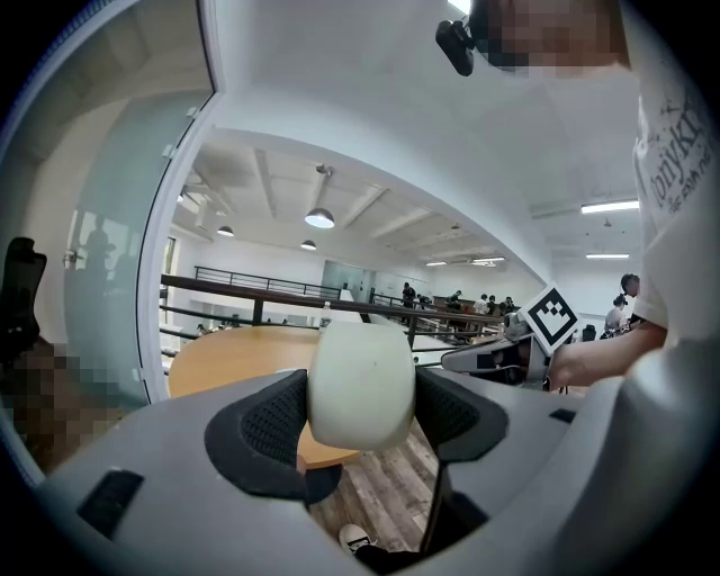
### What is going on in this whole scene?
Someone in a white printed shirt stands at the right, near a device bearing a black-and-white square marker, while a grey gripper in front holds a smooth pale item. Behind them are a round-edged wooden table, a dark railing and a large white hall with hanging lamps. Several people are gathered in the distance, and a frosted glass door stands at the left.

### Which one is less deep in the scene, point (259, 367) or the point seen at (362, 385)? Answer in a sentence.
Of the point seen at (362, 385) and point (259, 367), the one nearer the lens is the point seen at (362, 385).

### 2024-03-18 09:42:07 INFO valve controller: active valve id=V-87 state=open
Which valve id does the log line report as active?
V-87

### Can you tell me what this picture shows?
A gripper holds a pale, rounded object in a bright indoor space with a railing, a wooden table and people in the background.

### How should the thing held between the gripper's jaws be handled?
Grip it gently and evenly.

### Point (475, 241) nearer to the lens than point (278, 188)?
No.

